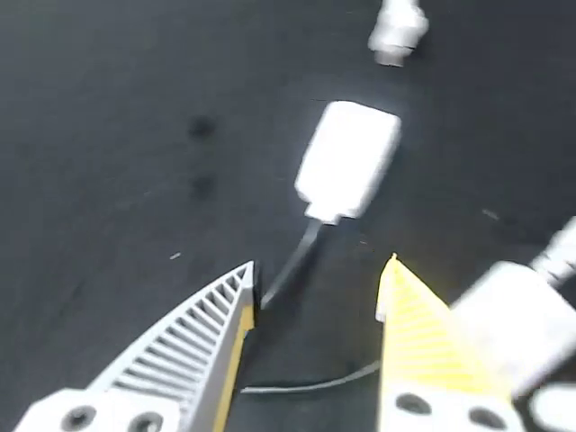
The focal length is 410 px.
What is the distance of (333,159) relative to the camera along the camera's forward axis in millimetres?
184

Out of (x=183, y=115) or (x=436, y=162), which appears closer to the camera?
(x=436, y=162)

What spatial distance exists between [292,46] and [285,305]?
143mm

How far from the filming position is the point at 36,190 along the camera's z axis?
0.243m

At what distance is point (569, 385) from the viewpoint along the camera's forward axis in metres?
0.153

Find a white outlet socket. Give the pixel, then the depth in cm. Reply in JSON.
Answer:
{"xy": [346, 162], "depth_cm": 18.2}

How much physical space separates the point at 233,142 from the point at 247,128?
0.011 m

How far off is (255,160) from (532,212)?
0.130 metres

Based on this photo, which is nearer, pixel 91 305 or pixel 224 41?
pixel 91 305

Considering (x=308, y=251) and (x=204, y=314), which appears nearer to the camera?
(x=204, y=314)

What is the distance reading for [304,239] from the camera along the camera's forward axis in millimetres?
194

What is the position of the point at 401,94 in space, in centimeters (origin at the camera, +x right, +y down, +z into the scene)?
(6.2, -5.8, 20.6)

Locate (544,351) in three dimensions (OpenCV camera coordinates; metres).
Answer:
(0.095, 0.050, 0.145)

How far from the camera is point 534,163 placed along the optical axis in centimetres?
18.1

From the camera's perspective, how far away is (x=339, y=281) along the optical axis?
0.185 meters

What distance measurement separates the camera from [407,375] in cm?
8.6

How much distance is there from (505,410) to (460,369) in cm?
1.3

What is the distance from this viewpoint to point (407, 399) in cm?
7.7
